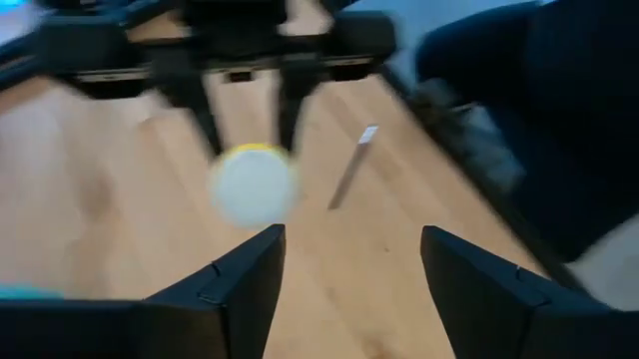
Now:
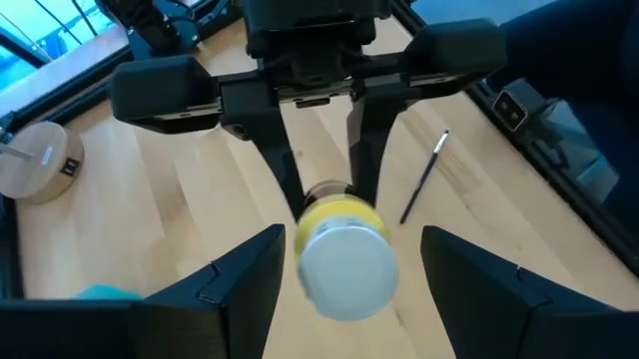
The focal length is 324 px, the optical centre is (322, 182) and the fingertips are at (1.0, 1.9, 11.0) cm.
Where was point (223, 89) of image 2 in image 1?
[147, 52]
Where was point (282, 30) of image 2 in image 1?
[206, 1]
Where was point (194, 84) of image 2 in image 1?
[117, 46]
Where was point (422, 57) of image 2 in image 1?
[335, 39]
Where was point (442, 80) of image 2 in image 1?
[352, 62]
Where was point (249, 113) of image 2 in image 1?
[175, 73]
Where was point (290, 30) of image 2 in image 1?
[213, 2]
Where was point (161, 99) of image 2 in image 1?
[85, 54]
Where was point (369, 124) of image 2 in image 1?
[288, 94]
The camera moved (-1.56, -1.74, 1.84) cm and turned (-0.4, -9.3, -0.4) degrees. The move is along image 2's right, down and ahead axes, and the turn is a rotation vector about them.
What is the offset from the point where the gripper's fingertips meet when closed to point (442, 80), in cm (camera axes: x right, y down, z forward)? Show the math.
In image 1: (352, 62)
Lens distortion: small
Corrected for the turn = (352, 62) rotated by (0.4, 9.3, 0.4) degrees = (407, 56)
Disparity in x = 407 - 442 = -35 px
Pixels from centre = 407 - 322 = 85 px
Depth = (focal length * move right - pixels from centre * move ahead) / disparity = (324 * (-1.56) - 85 * 1.84) / (-35) = (-505.44 - 156.4) / (-35) = -661.84 / (-35) = 18.9 cm
Right of the camera = (x - centre x) * depth / focal length = (442 - 322) * 18.9 / 324 = 7.0 cm
Down from the camera = (y - centre y) * depth / focal length = (80 - 182) * 18.9 / 324 = -6.0 cm
Offset = (right, down, depth) - fingertips = (7.0, -6.0, 18.9) - (1.0, 1.9, 11.0) = (6.0, -7.9, 7.9) cm
Would the fingertips close on that exact spot? no
